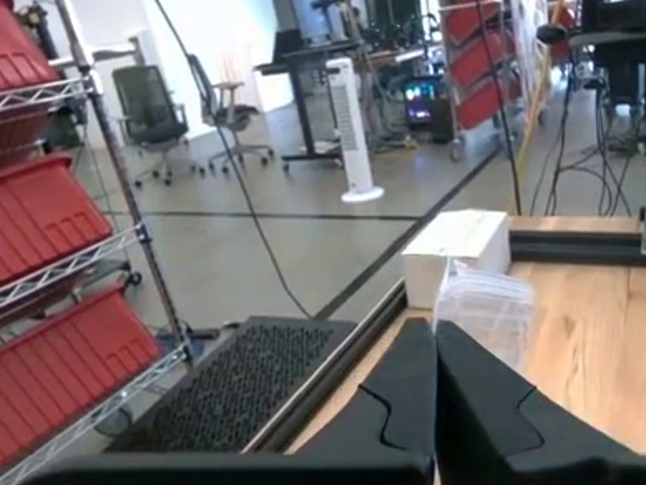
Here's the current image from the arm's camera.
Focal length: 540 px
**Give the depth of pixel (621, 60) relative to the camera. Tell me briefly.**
The distance between the lens and pixel (621, 60) is 95.1 cm.

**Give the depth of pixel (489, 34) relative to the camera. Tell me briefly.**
The distance between the lens and pixel (489, 34) is 349.7 cm.

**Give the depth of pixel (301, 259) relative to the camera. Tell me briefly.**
The distance between the lens and pixel (301, 259) is 282.6 cm.

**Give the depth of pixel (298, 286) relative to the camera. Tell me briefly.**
The distance between the lens and pixel (298, 286) is 253.2 cm.

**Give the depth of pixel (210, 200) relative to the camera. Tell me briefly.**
The distance between the lens and pixel (210, 200) is 435.5 cm.

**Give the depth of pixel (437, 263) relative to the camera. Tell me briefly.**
The distance between the lens and pixel (437, 263) is 65.1 cm.

